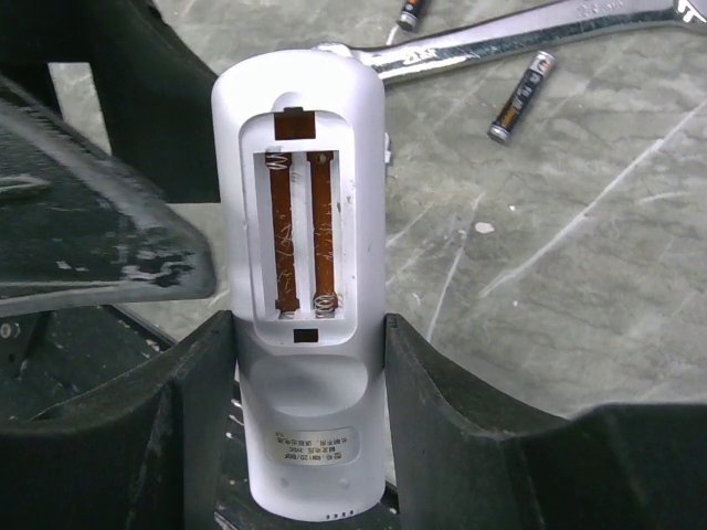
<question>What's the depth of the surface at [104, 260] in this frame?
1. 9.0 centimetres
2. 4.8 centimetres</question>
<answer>1</answer>
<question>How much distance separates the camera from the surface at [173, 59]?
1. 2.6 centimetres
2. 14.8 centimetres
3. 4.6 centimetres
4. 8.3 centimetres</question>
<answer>2</answer>
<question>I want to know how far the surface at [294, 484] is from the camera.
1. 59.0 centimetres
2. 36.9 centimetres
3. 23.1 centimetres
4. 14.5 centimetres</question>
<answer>4</answer>
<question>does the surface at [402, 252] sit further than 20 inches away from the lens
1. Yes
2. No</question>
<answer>2</answer>
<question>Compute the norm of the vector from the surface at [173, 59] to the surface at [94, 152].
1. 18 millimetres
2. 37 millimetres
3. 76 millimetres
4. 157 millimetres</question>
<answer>3</answer>
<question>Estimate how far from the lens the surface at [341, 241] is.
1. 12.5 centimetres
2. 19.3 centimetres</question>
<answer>1</answer>
